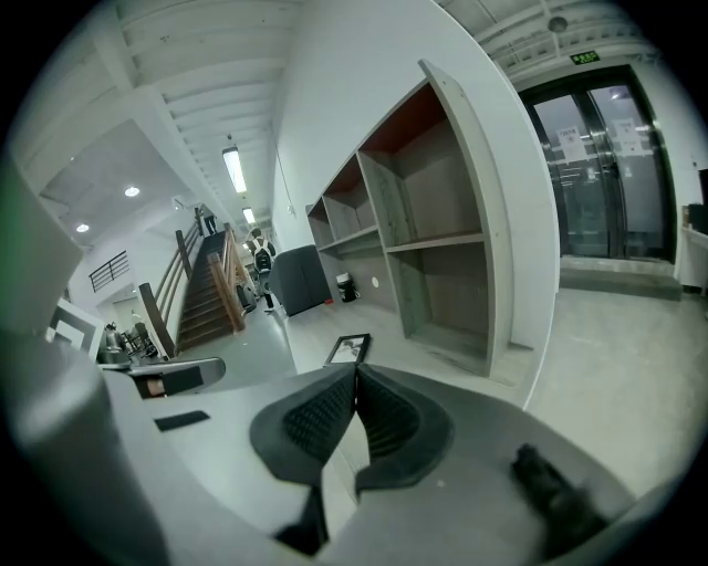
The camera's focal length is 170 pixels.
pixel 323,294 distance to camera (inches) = 46.6
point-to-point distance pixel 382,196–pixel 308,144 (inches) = 35.9
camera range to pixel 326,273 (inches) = 39.2
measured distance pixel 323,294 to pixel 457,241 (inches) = 40.5
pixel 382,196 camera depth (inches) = 16.0
